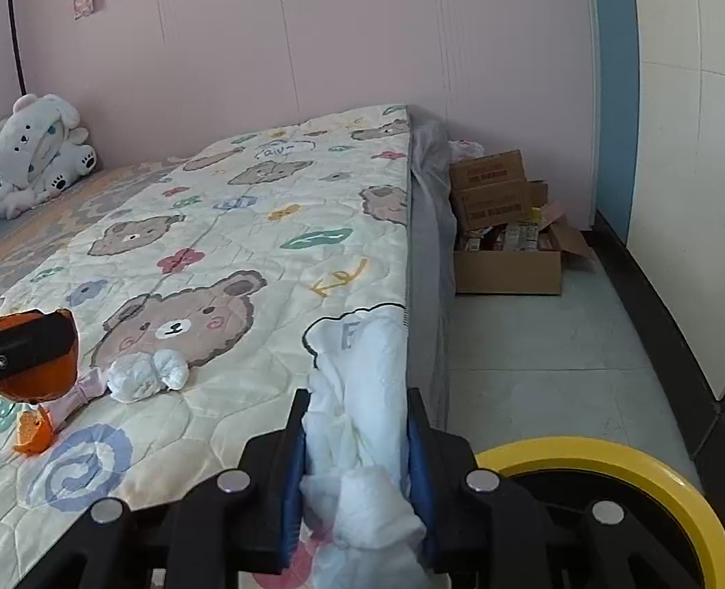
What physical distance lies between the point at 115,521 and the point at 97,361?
45.4cm

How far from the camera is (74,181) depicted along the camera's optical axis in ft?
5.92

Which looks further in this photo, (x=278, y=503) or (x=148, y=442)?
(x=148, y=442)

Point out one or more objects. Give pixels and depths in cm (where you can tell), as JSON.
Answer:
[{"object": "yellow-rimmed trash bin", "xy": [692, 507]}, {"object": "plush toy", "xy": [38, 158], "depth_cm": 160.1}, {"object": "crumpled white tissue", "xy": [367, 507], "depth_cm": 7.3}]

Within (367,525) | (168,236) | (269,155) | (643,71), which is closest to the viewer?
(367,525)

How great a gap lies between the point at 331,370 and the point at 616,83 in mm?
1534

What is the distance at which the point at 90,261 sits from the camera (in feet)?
2.38

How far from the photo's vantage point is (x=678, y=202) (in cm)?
83.9

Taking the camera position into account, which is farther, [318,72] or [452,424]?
[318,72]

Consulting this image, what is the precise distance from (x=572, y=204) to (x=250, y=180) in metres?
1.31

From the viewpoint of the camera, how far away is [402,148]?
1.05 meters

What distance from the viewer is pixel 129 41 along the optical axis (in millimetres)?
1522

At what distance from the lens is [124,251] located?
2.397ft

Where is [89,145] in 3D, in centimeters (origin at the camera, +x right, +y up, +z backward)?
(-146.1, 79.8, -180.4)

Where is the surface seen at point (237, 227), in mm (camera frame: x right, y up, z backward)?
(-226, 122, -733)

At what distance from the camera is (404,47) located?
55.09 inches

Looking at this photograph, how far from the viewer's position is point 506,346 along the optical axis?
3.954ft

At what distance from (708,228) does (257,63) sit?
168.2cm
